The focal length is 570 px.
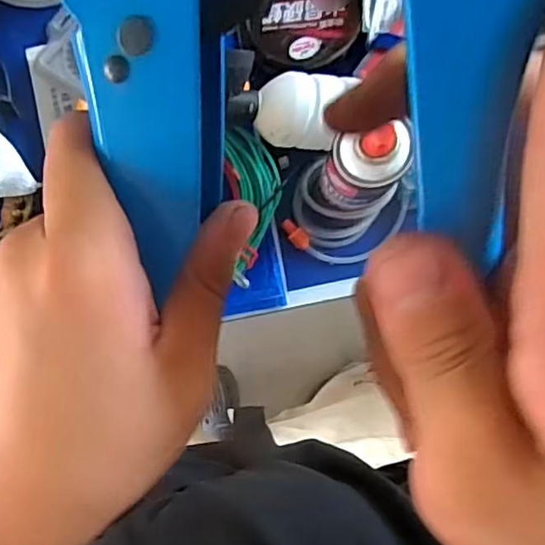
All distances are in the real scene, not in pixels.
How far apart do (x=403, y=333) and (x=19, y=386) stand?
0.326 feet

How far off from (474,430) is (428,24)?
0.085m

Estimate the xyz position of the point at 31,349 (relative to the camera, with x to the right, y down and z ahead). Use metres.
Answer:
(-0.065, 0.021, 0.142)

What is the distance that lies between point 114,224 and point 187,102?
0.034m

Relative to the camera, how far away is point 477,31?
0.448ft

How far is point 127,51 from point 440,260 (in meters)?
0.085

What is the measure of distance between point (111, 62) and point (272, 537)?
269 mm

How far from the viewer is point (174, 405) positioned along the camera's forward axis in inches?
6.27

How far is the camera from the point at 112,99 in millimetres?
147

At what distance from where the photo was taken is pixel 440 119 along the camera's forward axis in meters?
0.143

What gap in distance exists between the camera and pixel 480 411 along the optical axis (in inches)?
5.53

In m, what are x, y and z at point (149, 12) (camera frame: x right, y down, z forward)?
(-0.030, -0.056, 0.137)

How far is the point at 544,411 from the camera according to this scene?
13.8cm

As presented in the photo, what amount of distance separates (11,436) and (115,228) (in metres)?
0.066

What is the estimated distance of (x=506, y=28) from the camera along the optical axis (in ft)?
0.449

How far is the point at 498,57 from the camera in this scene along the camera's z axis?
5.48 inches

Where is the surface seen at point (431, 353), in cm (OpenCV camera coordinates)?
(3.4, 2.1, 14.3)

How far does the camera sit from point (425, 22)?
0.136 metres
